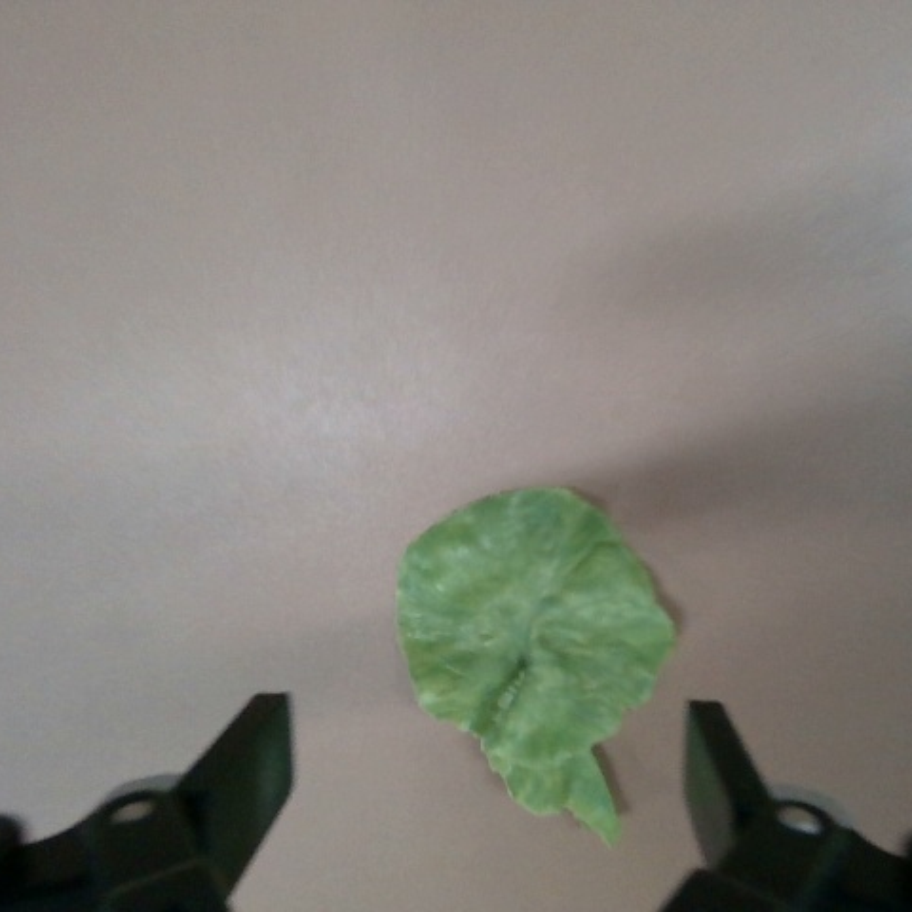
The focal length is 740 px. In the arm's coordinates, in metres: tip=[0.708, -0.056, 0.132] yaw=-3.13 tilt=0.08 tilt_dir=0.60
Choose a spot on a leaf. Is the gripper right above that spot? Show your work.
Leaf: at (536, 635)
Going straight down, the gripper lands at: (531, 577)
Offset right in the picture ≈ 0.002 m
Offset up in the picture ≈ -0.024 m
Picture right, in the arm's axes = (cos(yaw), sin(yaw)) = (cos(-3.13), sin(-3.13)) = (-1.000, -0.012)
Picture up, in the arm's axes = (-sin(yaw), cos(yaw)) = (0.012, -1.000)
Move = offset right × picture right + offset up × picture up = 0.002 × (-1.000, -0.012) + (-0.024) × (0.012, -1.000) = (-0.002, 0.024) m
Target = tip + move = (0.708, -0.056) + (-0.002, 0.024) = (0.706, -0.032) m
Distance to move = √((-0.002)² + 0.024²) = 0.024 m
Lined up (within 0.02 m)? 0.024 ≥ 0.02, so no
